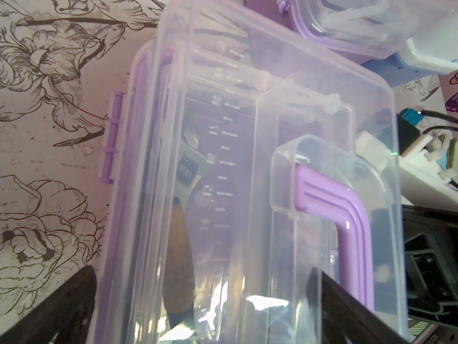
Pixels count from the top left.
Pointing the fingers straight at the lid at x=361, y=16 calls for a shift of 0.14 m to the right and 0.11 m up.
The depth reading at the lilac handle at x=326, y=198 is 0.10 m.
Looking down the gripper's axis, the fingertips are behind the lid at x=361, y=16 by 0.15 m.
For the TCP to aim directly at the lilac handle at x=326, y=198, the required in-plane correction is 0.06 m to the right and 0.02 m up.
